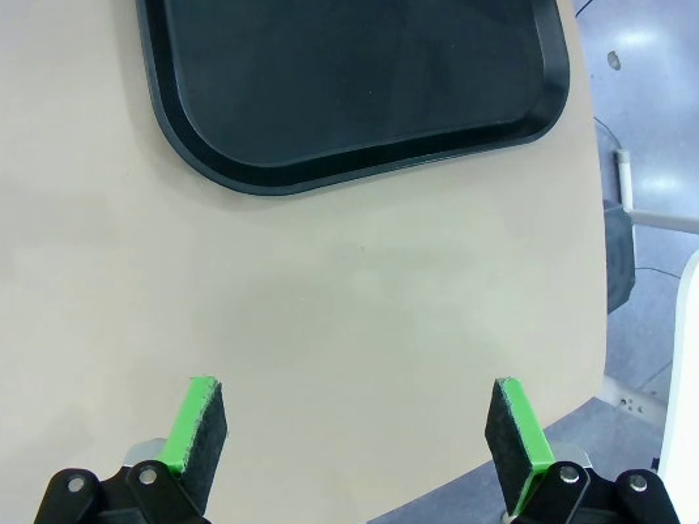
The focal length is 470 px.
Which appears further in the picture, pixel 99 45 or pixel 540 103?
pixel 540 103

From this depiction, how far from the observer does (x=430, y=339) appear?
11.50 inches

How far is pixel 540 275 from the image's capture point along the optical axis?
32.0 cm

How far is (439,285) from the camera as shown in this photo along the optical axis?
288 mm

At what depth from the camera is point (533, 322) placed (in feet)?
1.06

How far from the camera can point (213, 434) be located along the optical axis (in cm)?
11.6

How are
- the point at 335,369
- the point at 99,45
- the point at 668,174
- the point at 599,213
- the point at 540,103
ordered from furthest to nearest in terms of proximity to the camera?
the point at 668,174, the point at 599,213, the point at 540,103, the point at 335,369, the point at 99,45

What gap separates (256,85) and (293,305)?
0.12 metres

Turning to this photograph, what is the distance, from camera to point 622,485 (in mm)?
81

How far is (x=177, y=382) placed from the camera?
23.5 centimetres

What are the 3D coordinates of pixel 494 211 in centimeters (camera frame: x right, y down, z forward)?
(9.4, -3.4, 29.6)

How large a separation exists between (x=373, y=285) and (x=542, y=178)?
0.479 ft

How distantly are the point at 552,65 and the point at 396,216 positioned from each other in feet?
0.53

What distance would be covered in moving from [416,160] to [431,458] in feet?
0.67

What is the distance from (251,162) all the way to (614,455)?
7.260 ft

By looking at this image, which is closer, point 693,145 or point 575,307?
point 575,307

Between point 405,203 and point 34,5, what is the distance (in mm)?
235

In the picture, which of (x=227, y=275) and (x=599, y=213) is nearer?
(x=227, y=275)

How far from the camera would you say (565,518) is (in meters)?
0.07

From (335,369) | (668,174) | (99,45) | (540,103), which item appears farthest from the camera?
(668,174)

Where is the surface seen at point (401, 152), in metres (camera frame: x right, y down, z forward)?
(0.029, -0.061, 0.255)

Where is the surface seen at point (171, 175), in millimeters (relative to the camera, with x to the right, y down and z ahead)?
(-88, -43, 220)

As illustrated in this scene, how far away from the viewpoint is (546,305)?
12.90 inches
